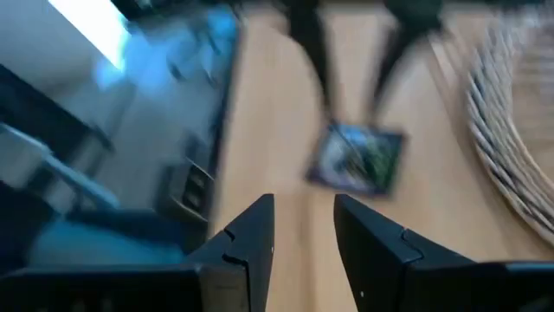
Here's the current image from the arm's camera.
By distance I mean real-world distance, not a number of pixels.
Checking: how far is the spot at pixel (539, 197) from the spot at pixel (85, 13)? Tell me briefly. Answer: Roughly 122.4 in in a straight line.
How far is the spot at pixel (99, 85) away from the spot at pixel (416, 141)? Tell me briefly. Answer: Roughly 108.8 in in a straight line.
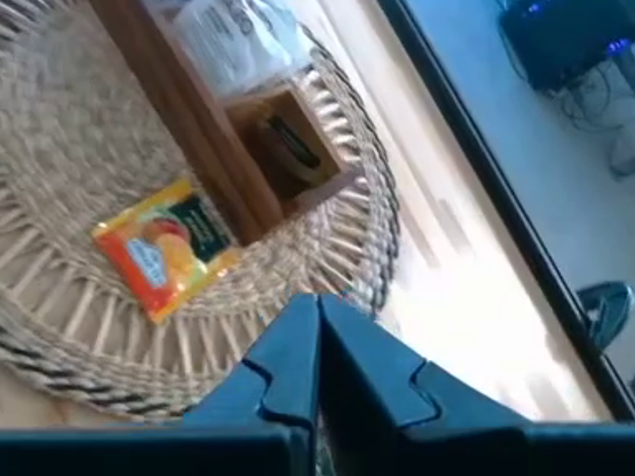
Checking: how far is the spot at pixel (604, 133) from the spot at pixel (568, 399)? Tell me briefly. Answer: Roughly 112.7 in in a straight line.
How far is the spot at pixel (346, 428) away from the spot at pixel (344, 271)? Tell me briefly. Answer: Roughly 12.9 in in a straight line.
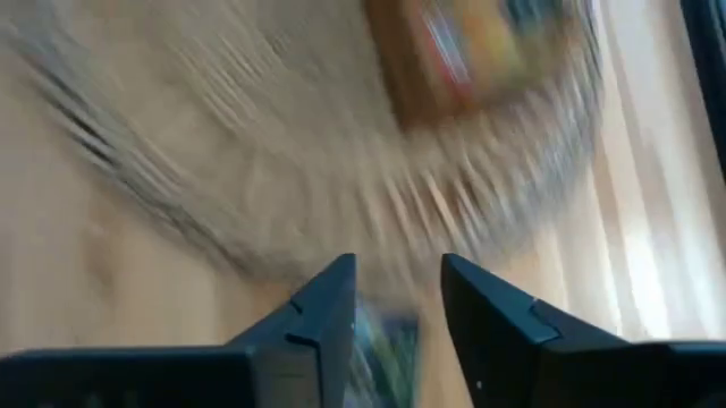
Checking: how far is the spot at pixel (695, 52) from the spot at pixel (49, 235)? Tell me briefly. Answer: Roughly 19.8 in in a straight line.
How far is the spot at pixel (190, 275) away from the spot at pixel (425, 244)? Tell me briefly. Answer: Roughly 5.1 in in a straight line.
